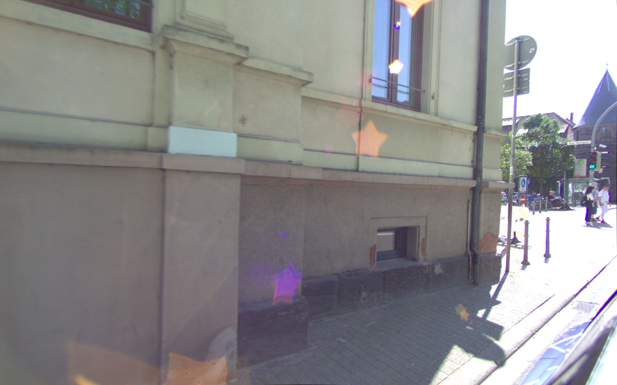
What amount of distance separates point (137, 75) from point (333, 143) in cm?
205

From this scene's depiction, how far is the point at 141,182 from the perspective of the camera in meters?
2.04

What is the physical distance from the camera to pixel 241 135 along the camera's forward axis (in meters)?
2.55

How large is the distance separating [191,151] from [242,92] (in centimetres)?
68

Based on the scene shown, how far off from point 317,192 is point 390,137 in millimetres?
1281

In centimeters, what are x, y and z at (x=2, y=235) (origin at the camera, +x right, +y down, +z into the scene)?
(-159, 24, 168)

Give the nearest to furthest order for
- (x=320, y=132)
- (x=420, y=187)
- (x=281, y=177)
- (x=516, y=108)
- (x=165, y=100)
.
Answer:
(x=165, y=100)
(x=281, y=177)
(x=320, y=132)
(x=420, y=187)
(x=516, y=108)

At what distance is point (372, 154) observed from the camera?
3855 mm

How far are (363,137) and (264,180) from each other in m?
1.63

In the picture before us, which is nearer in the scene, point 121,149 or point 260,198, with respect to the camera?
point 121,149

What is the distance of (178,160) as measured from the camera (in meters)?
2.13

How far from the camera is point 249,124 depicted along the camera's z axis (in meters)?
2.63

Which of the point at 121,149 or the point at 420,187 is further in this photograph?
the point at 420,187

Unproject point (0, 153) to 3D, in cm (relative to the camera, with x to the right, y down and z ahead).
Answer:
(-158, -18, 166)

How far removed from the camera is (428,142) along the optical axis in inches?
172

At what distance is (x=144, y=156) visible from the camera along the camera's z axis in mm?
2021

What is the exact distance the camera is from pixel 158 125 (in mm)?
2197

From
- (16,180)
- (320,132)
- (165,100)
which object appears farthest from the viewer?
(320,132)

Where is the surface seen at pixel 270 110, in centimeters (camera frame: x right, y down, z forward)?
(-29, -65, 273)

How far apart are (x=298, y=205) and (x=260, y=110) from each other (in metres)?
1.06

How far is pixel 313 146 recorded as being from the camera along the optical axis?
347 cm

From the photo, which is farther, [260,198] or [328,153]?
[328,153]

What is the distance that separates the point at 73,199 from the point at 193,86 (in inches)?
39.7
